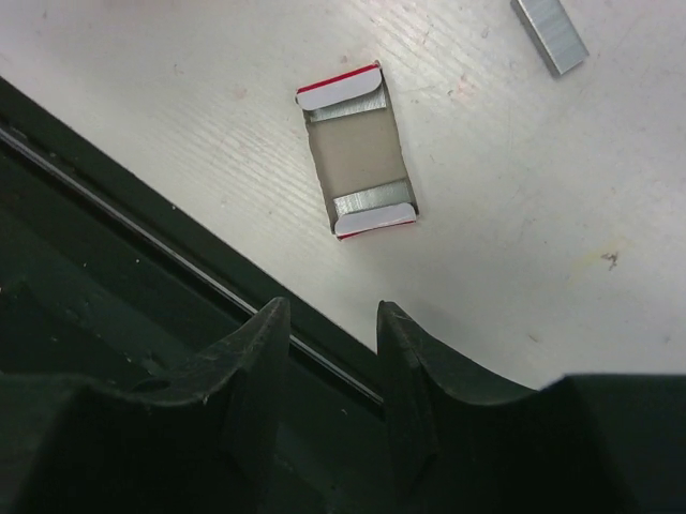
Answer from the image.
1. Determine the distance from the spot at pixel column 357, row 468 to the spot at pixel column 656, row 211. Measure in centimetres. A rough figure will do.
Close to 20 cm.
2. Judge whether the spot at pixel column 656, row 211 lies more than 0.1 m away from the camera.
yep
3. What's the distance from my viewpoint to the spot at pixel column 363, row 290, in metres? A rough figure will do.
0.21 m, roughly.
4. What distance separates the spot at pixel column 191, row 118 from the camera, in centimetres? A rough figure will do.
About 21 cm from the camera.
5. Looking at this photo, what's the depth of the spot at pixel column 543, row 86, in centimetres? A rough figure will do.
17 cm.
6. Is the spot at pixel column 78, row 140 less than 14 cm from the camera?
nope
